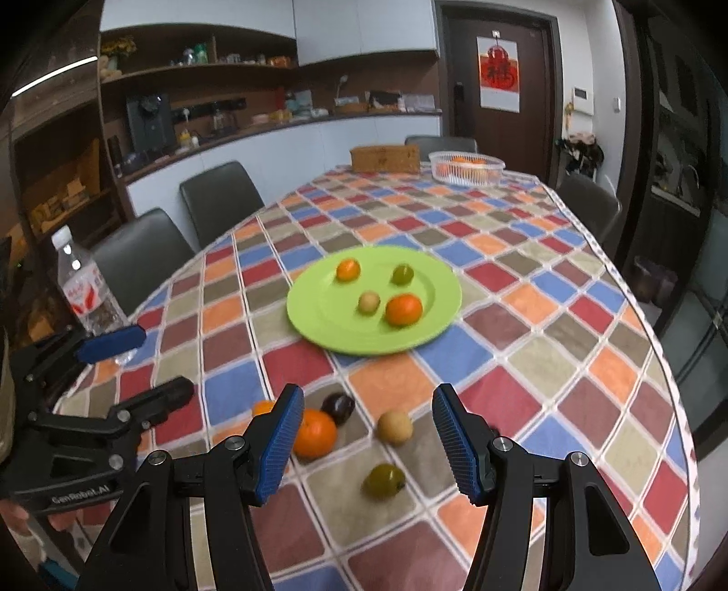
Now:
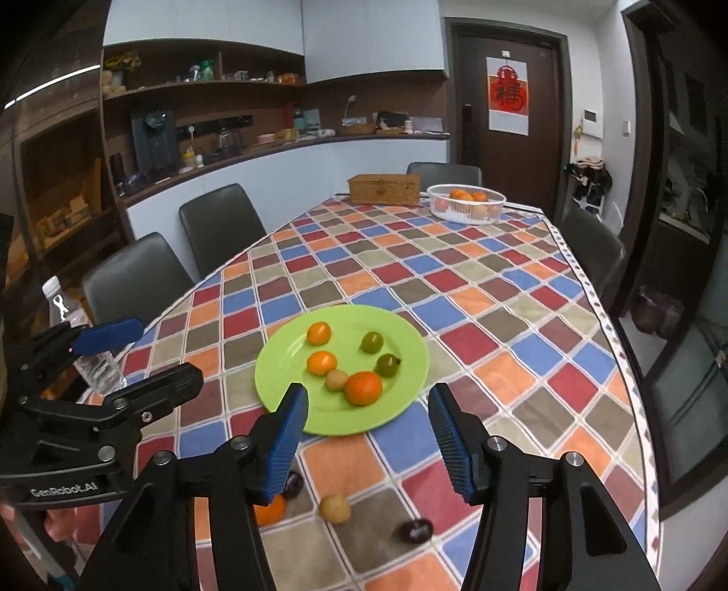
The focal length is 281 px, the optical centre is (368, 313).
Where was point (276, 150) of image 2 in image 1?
[271, 129]
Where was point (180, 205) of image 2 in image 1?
[180, 182]
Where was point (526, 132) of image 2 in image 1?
[517, 109]
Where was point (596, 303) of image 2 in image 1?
[599, 251]
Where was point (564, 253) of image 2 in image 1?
[564, 212]
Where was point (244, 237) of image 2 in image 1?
[245, 212]
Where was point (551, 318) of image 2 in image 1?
[561, 260]
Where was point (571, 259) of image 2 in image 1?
[571, 217]
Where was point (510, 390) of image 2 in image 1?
[537, 314]
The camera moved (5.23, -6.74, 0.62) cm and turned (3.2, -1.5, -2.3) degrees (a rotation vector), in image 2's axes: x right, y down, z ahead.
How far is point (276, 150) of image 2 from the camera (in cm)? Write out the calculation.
Same point in image 1: (271, 129)
Lens distortion: too large to triangulate
Depth by eye ≈ 136.1 cm
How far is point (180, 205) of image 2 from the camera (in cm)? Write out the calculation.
Same point in image 1: (180, 182)
Lens distortion: too large to triangulate
Depth by eye ≈ 89.7 cm
